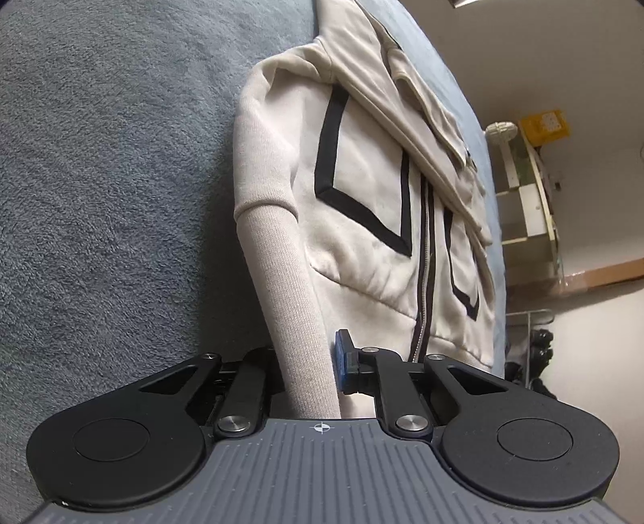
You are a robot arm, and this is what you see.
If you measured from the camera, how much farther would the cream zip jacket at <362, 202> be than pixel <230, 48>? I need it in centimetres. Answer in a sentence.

The cream zip jacket at <362, 202> sits 6.5 cm further back.

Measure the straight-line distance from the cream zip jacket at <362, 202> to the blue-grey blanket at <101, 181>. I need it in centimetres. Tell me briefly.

Close to 17.4 cm.

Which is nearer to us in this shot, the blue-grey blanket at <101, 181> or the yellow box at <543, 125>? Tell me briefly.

The blue-grey blanket.

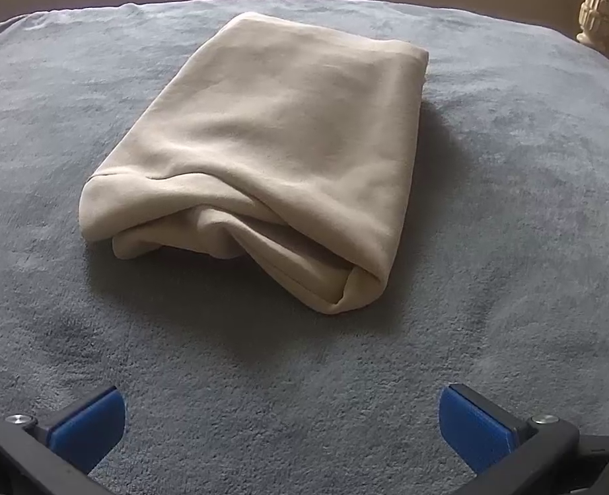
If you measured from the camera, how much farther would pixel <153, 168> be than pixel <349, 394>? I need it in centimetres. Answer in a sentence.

Pixel <153, 168> sits 8.3 cm further back.

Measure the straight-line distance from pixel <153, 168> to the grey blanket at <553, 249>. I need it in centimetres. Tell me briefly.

Close to 31.6 cm.

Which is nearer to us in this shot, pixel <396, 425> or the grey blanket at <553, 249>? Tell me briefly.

Pixel <396, 425>.

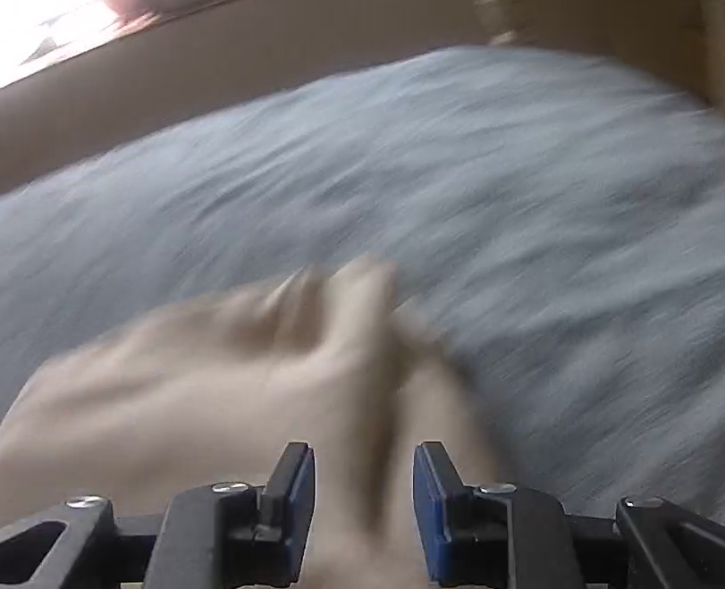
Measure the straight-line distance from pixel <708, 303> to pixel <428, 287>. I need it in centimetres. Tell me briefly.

Close to 15.1 cm.

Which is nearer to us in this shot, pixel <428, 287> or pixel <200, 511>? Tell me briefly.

Pixel <200, 511>.

